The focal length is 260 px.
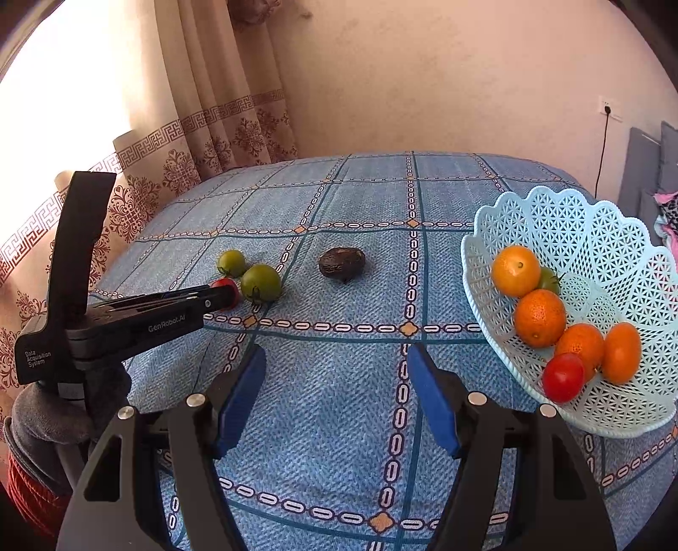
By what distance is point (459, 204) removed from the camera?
276 mm

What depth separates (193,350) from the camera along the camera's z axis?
19.5 cm

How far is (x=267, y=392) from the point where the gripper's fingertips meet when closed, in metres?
0.068

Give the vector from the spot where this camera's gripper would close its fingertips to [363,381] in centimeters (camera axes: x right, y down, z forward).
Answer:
(1.6, 2.7, 2.4)

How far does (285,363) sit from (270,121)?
1.103 metres

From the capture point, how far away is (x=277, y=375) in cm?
17.0

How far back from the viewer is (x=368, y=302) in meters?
0.202

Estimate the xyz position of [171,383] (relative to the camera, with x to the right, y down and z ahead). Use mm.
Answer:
(-135, 86, 172)

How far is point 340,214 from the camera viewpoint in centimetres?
29.8

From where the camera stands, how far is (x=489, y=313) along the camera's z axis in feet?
0.433

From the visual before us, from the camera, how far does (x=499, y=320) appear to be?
0.139m

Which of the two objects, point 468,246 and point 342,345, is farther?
point 342,345

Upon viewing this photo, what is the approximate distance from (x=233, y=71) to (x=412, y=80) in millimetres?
671

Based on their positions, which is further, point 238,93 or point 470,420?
point 238,93

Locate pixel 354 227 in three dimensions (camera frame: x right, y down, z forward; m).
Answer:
(0.020, -0.057, 0.279)

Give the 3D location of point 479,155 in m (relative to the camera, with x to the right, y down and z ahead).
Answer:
(0.269, -0.234, 0.397)

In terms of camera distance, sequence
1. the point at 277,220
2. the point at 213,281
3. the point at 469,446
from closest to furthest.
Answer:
the point at 469,446
the point at 213,281
the point at 277,220

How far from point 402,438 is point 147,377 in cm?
21.0

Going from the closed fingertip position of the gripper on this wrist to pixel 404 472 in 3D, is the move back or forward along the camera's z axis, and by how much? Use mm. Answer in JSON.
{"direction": "back", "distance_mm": 19}

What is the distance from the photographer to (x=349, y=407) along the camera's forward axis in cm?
14.4

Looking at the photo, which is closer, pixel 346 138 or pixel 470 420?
pixel 470 420

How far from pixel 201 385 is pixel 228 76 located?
0.862m

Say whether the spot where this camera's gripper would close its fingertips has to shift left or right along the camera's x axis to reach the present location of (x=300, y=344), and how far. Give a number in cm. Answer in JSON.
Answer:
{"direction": "left", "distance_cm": 2.7}

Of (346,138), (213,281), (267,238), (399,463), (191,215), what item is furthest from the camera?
(346,138)

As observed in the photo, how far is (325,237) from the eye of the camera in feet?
0.899

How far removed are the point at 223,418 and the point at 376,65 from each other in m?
1.156

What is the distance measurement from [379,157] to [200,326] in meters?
0.438
